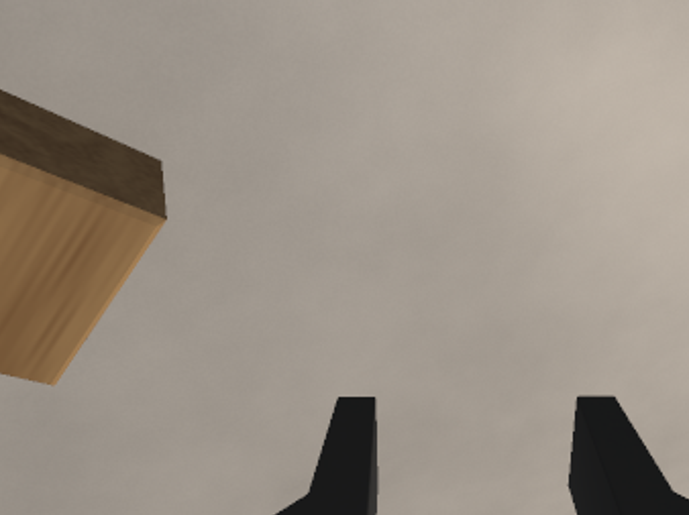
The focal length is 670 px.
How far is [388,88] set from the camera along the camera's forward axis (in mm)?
167

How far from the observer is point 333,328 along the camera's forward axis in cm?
21.1

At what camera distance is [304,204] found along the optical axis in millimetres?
181

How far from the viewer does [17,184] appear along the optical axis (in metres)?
0.128

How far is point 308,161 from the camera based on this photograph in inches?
6.84

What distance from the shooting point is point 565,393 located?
266mm

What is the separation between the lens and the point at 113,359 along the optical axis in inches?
7.69

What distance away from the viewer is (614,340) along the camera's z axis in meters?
0.255

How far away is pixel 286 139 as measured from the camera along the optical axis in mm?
168
